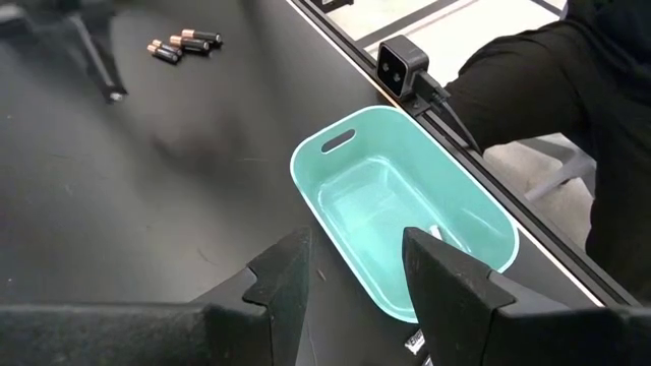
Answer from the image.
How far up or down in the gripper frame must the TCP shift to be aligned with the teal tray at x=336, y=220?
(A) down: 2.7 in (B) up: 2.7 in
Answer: A
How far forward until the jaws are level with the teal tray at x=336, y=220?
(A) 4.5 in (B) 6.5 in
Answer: B
